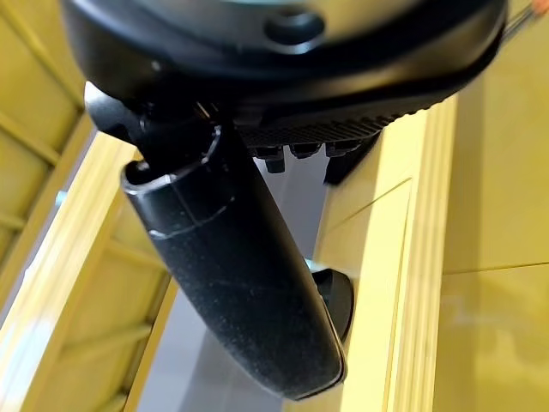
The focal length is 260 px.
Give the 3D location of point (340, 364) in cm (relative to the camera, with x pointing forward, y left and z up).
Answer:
(9.6, -2.5, -5.6)

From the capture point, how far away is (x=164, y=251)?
6.8 centimetres

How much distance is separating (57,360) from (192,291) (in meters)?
0.333

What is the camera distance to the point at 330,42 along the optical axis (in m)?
0.049

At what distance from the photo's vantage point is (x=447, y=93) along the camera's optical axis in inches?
2.39

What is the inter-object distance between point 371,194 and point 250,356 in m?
0.442

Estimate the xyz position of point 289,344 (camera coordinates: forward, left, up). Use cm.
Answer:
(8.1, -0.5, -4.1)

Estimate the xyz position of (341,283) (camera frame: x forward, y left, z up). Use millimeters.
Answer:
(433, -115, -118)

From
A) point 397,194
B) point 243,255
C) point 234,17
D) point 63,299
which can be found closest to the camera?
point 234,17

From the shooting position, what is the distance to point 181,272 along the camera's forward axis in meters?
0.070

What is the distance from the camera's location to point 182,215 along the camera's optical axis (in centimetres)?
6.2

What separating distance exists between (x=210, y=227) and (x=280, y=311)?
0.108 ft

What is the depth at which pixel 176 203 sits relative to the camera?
2.40 inches

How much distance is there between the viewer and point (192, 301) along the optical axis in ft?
0.245

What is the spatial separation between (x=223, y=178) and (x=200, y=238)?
16 mm

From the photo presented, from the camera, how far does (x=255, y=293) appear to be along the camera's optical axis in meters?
0.073

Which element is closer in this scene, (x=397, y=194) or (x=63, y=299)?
(x=63, y=299)

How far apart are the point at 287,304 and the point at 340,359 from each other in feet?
0.132

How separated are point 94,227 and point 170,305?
370mm

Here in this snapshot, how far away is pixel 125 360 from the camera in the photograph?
53.2cm

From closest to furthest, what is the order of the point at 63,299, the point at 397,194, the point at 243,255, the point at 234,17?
the point at 234,17, the point at 243,255, the point at 63,299, the point at 397,194

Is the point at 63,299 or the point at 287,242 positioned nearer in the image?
the point at 287,242

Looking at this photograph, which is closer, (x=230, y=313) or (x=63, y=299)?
(x=230, y=313)
